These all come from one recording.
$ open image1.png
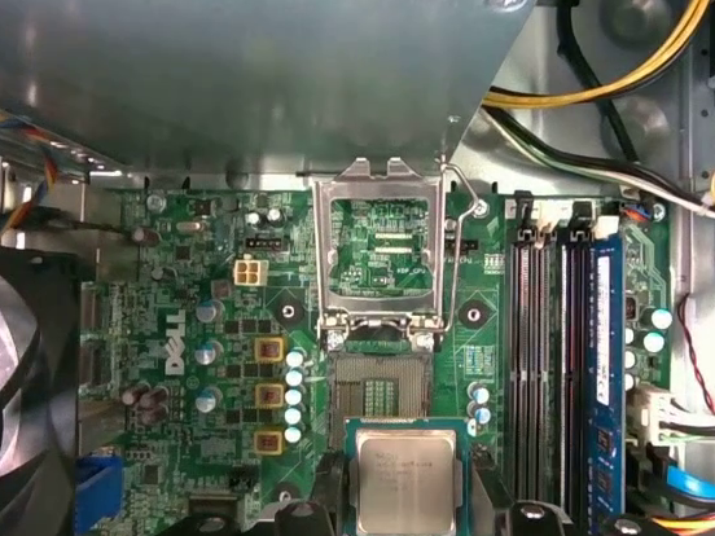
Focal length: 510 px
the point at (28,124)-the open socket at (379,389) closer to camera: point at (28,124)
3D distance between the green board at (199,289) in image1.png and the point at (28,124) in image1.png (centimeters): 8.5
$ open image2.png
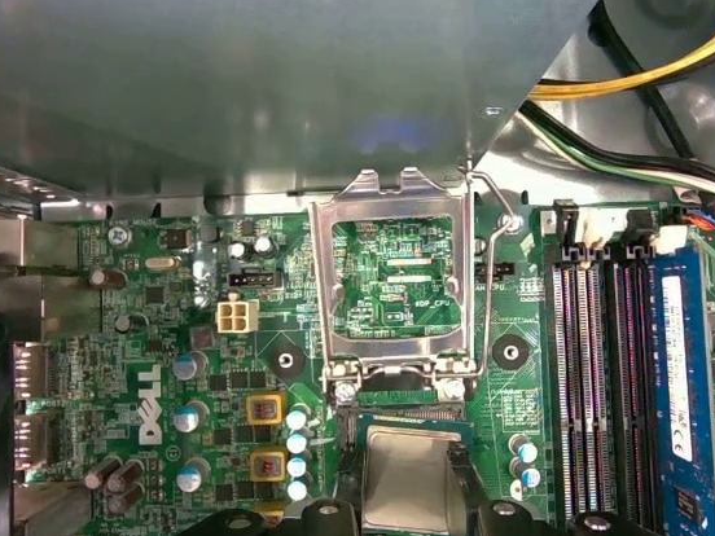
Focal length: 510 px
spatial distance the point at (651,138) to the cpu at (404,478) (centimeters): 14.9
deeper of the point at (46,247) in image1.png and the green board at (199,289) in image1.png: green board at (199,289) in image1.png
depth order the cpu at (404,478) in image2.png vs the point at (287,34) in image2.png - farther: cpu at (404,478) in image2.png
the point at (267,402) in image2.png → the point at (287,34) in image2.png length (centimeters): 12.2
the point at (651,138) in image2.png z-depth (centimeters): 18.2
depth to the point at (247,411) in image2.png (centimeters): 16.7
